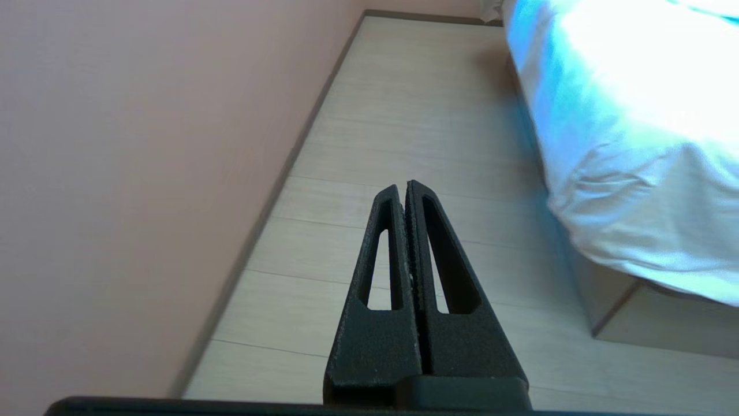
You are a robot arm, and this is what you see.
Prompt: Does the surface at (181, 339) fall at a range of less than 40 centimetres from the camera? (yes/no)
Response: no

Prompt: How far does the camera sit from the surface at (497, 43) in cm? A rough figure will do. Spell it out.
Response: two hundred thirteen centimetres

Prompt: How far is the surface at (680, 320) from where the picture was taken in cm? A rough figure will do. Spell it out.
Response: seventy-seven centimetres

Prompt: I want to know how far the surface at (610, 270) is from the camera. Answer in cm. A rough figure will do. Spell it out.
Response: eighty centimetres

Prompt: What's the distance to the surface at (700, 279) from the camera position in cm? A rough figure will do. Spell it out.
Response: fifty-nine centimetres

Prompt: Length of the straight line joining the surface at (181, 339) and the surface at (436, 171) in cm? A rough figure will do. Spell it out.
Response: ninety-one centimetres

